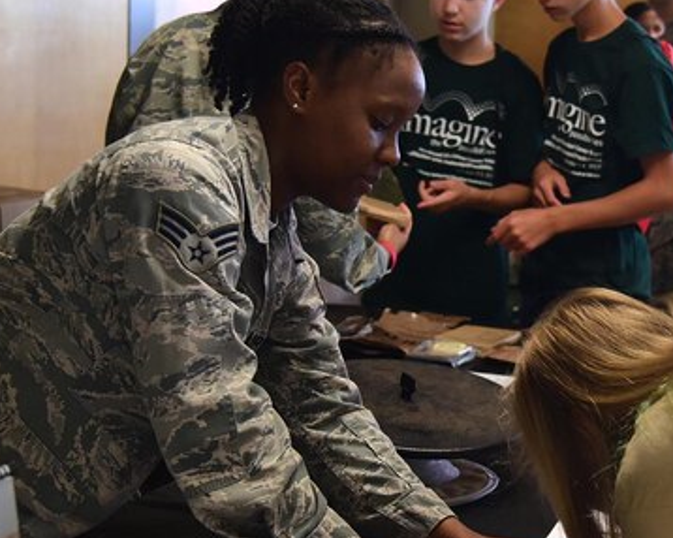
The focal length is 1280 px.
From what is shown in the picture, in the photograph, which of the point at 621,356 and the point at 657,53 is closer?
the point at 621,356

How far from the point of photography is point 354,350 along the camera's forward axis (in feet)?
7.06

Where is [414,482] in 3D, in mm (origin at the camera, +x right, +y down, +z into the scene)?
(88, 240, 1441)

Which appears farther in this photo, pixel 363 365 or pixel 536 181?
pixel 536 181

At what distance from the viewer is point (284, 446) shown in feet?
3.97

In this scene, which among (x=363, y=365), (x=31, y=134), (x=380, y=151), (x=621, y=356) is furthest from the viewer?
(x=31, y=134)

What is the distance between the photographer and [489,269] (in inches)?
105

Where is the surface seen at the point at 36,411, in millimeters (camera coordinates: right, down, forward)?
(-289, 137, 1254)

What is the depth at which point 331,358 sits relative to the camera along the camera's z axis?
1508mm

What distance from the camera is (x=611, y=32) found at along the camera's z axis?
100 inches

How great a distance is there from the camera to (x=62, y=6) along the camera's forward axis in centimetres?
342

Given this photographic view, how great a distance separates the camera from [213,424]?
116 cm

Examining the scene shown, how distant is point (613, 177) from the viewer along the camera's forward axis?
253cm

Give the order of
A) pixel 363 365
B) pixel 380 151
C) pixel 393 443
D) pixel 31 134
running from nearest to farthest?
pixel 380 151
pixel 393 443
pixel 363 365
pixel 31 134

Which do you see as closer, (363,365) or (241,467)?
(241,467)

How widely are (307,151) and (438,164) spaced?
1.35 meters

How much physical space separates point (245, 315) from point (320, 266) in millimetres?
704

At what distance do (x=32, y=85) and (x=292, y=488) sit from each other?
2.36 metres

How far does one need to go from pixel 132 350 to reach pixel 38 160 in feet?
7.53

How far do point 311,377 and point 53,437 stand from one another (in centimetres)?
33

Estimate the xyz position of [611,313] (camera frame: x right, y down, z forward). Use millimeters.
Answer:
(246, 40, 1138)

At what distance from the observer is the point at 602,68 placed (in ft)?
8.25

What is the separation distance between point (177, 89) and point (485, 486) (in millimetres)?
890
